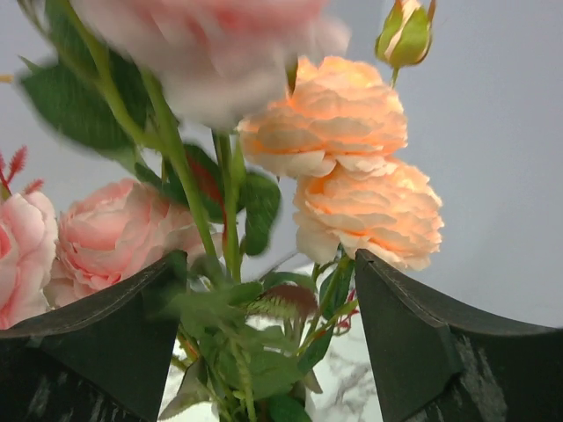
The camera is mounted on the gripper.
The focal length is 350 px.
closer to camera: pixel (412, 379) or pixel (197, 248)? Pixel (412, 379).
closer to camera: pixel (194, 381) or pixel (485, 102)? Pixel (194, 381).
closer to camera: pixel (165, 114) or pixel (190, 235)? Pixel (165, 114).
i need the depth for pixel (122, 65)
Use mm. 108 mm.
